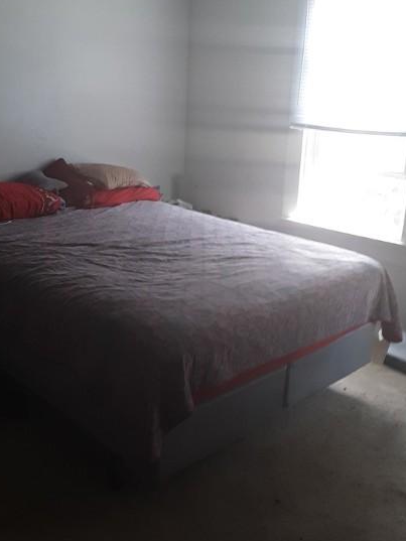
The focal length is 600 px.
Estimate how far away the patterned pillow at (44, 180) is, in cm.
388.3
